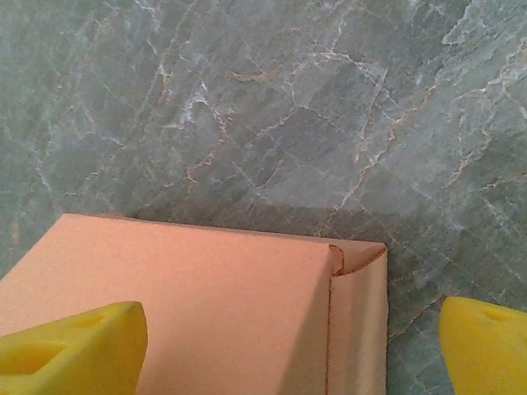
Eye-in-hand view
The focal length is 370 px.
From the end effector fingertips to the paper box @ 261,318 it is 11 millimetres.
